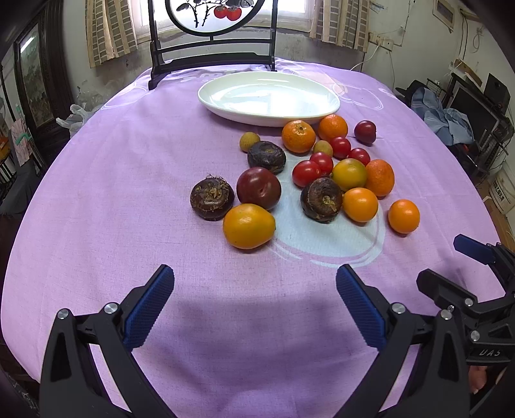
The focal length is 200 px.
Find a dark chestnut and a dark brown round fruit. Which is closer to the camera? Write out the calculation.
Dark chestnut: pixel (265, 154), depth ≈ 21.0 cm
Dark brown round fruit: pixel (211, 198), depth ≈ 17.4 cm
Compare the depths: 17.4 < 21.0
Closer: dark brown round fruit
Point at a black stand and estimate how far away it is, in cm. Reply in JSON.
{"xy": [161, 68], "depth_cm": 43.6}
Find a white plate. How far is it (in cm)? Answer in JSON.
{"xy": [253, 97], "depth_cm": 33.7}
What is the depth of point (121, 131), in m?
0.28
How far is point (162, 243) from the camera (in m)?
0.17
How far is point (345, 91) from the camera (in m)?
0.41
